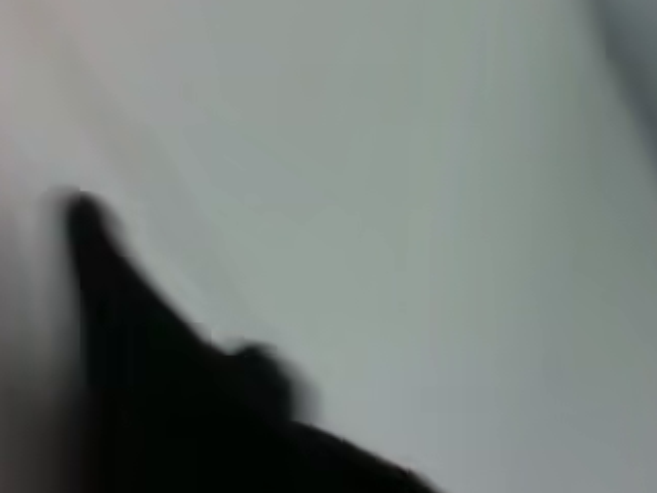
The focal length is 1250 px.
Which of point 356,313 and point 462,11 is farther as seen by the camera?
point 462,11

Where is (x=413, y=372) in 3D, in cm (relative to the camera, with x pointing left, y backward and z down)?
(-3.2, -47.3, 4.8)

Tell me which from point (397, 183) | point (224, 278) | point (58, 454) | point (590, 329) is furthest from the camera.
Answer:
point (590, 329)

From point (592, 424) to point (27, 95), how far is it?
387 millimetres

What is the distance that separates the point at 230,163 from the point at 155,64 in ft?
0.136

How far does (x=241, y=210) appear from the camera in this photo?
40.2 centimetres

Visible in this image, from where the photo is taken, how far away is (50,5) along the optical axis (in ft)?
1.148

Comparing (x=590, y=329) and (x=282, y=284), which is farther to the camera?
(x=590, y=329)

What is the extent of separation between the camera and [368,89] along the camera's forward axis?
0.512 metres

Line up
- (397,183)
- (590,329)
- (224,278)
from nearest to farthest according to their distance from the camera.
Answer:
1. (224,278)
2. (397,183)
3. (590,329)

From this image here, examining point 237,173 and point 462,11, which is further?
point 462,11

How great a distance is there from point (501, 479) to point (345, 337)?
120 millimetres

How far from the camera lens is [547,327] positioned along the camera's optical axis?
613 millimetres

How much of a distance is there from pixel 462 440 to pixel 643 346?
283mm

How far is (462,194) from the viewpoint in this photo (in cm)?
56.7

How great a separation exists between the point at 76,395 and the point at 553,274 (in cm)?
37.6

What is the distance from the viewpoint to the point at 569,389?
2.012 ft

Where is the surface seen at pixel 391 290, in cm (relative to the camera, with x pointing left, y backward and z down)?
(-2.4, -47.8, 1.7)

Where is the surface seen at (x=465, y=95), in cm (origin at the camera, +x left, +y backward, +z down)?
(-6.6, -60.6, -7.4)

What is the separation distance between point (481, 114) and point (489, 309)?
112 mm

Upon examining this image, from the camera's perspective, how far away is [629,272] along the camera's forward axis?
76.5cm

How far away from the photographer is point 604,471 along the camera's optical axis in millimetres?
622

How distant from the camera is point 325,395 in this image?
1.357 ft
